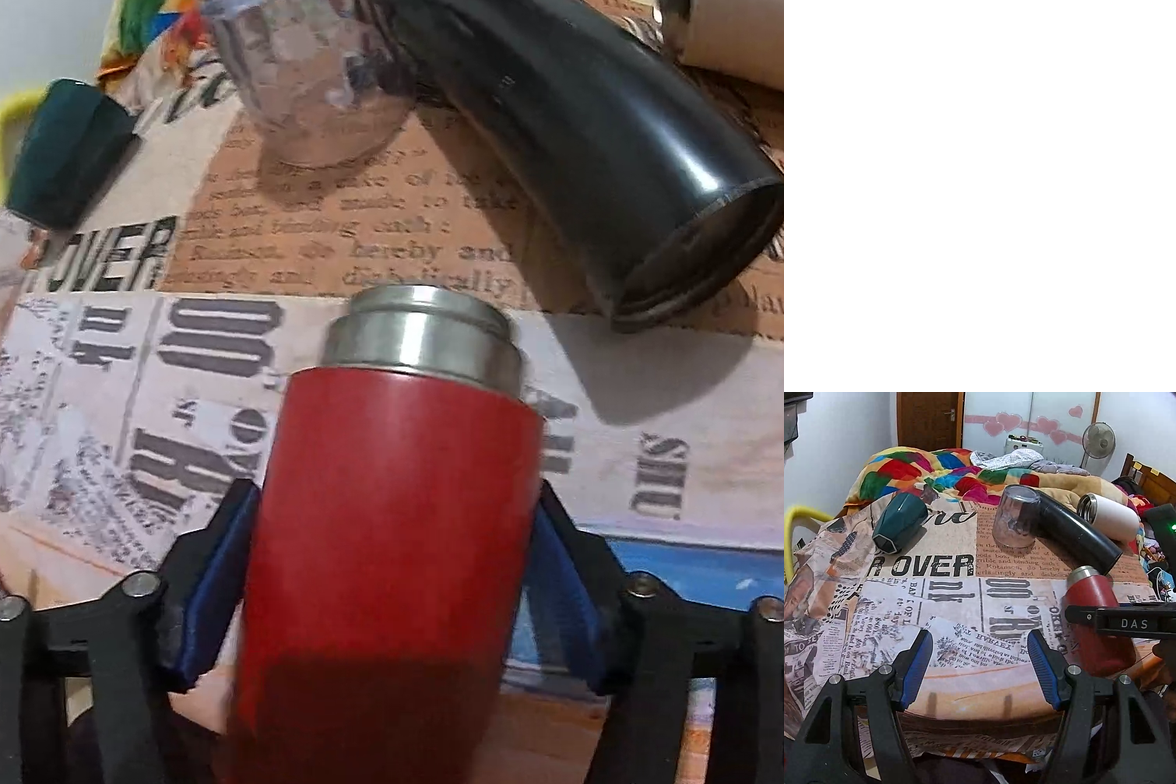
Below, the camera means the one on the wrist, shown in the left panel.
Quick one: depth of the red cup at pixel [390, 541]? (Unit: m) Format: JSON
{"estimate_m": 0.083}

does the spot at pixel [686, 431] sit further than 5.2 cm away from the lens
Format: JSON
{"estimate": true}

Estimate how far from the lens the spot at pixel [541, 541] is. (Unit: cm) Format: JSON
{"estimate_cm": 9.8}

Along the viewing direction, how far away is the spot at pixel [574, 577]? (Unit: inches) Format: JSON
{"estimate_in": 3.2}

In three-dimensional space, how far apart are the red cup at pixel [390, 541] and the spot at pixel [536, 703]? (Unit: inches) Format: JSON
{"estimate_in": 3.0}

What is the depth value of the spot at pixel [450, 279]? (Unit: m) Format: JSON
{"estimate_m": 0.153}

